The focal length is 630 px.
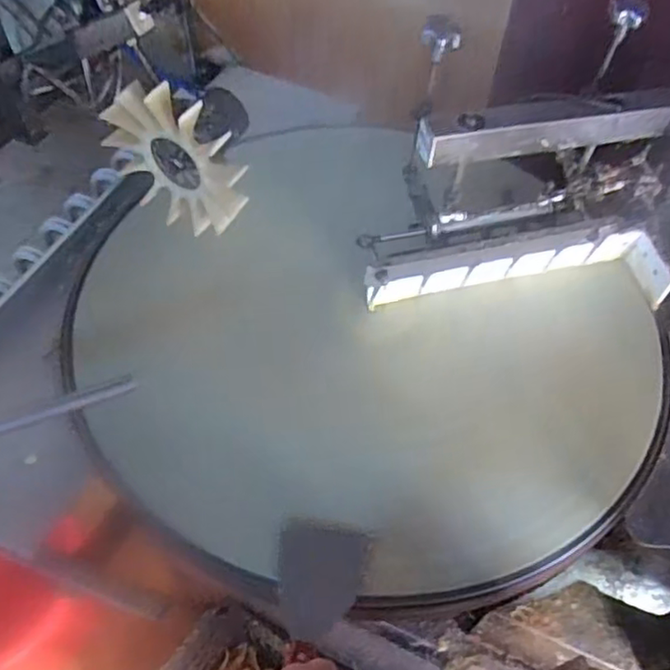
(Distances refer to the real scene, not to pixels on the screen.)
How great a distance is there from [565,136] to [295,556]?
539mm

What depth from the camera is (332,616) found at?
0.553m

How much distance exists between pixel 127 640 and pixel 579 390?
97.9 cm

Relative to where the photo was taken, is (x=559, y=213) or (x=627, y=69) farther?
(x=627, y=69)

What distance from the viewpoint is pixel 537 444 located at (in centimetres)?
65.2

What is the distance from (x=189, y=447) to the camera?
664mm

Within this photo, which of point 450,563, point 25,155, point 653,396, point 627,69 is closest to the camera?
point 450,563

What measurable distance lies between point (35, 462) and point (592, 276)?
2.284 ft

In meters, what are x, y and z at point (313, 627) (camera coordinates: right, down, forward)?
(-0.020, 0.266, 0.547)

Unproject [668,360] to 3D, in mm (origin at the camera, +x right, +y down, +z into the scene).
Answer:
(398, 32, 739)

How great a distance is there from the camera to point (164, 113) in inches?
25.66

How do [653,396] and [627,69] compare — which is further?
[627,69]

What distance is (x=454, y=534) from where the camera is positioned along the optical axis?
1.968ft

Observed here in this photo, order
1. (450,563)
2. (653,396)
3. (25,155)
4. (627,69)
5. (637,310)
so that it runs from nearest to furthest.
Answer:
(450,563), (653,396), (637,310), (25,155), (627,69)

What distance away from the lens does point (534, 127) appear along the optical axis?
27.50 inches

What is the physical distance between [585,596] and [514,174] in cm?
51.8

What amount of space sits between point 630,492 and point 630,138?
0.411 m

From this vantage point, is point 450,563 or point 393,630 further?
point 393,630

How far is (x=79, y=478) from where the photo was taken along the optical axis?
69.1 cm

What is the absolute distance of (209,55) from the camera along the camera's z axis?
1.173 meters

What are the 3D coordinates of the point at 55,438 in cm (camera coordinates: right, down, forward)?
(-29.8, 11.3, 67.7)

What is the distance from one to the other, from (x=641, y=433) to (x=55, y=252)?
0.752 meters

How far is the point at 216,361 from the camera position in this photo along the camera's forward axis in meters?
0.726
